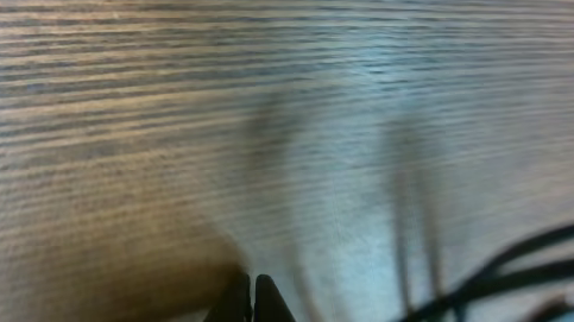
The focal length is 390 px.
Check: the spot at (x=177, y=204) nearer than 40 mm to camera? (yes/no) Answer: No.
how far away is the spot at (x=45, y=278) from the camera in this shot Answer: 76 mm.
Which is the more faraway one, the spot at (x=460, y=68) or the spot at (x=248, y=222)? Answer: The spot at (x=460, y=68).
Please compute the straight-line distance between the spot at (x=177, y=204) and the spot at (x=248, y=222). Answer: 19 mm.
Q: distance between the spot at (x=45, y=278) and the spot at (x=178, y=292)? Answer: 30 mm.
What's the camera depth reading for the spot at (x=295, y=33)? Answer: 88 mm.
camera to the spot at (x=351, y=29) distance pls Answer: 95 mm.
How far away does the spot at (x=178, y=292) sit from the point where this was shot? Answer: 92 mm.
